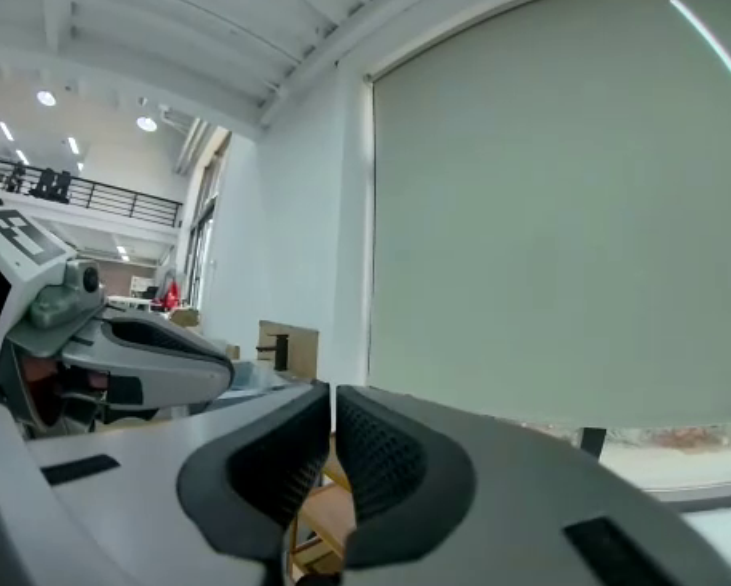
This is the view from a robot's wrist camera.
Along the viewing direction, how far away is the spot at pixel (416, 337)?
46.6 in
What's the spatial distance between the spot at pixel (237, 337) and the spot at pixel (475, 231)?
79.8 in
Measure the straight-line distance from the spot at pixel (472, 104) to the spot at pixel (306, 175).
43.3 in
